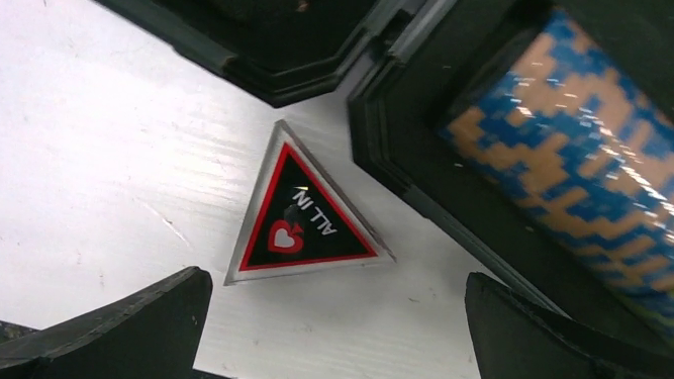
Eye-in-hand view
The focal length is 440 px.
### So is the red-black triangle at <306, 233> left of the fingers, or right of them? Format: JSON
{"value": "left"}

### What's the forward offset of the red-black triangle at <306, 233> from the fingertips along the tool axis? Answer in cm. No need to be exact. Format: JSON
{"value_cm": 3}

